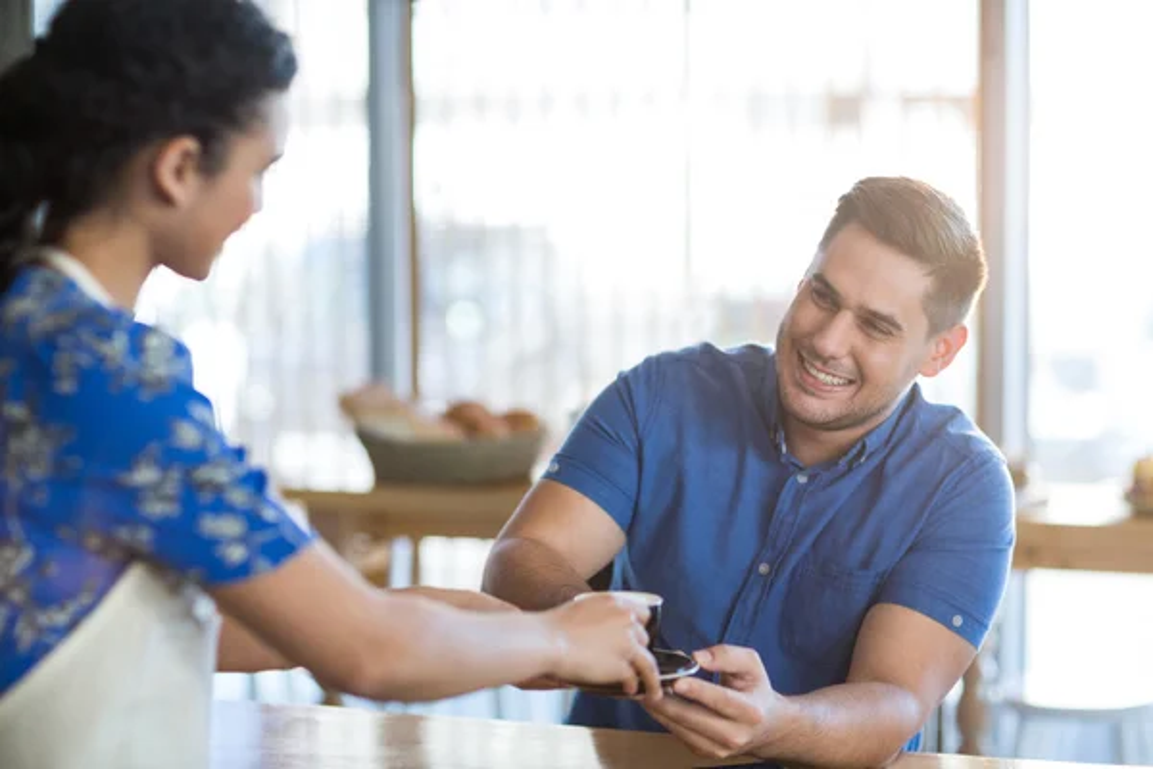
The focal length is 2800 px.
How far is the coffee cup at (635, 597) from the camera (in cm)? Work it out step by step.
Edge pixels: (584, 592), (663, 647)
Actual size ≈ 8.6 cm
Size in pixels = √((663 - 584)² + (647 - 592)²) = 96 px
Distance from the camera = focal length · actual size / size in pixels = 2800 · 8.6 / 96 = 250.8 cm
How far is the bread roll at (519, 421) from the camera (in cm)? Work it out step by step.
Edge pixels: (504, 420), (539, 420)
Actual size ≈ 5.1 cm
Size in pixels = 539 - 504 = 35 px
Distance from the camera = focal length · actual size / size in pixels = 2800 · 5.1 / 35 = 408.0 cm
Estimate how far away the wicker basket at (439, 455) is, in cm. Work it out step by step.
Edge pixels: (357, 437), (544, 439)
Actual size ≈ 26.5 cm
Size in pixels = √((544 - 357)² + (439 - 437)²) = 187 px
Distance from the camera = focal length · actual size / size in pixels = 2800 · 26.5 / 187 = 396.8 cm
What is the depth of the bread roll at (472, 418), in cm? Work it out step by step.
Edge pixels: (450, 403), (503, 435)
Actual size ≈ 8.9 cm
Size in pixels = √((503 - 450)² + (435 - 403)²) = 62 px
Distance from the camera = focal length · actual size / size in pixels = 2800 · 8.9 / 62 = 401.9 cm
